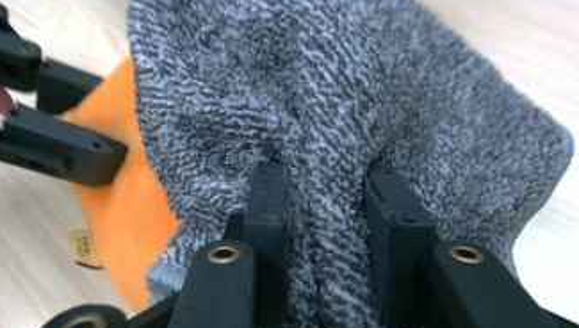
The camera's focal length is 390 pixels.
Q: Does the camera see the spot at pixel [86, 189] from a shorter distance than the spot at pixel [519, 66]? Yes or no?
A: Yes.
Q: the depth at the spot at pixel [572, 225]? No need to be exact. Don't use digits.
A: Eight inches.
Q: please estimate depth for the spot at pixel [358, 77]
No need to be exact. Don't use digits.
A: Four inches.
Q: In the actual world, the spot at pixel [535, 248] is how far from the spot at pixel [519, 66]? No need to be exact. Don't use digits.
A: Five inches.
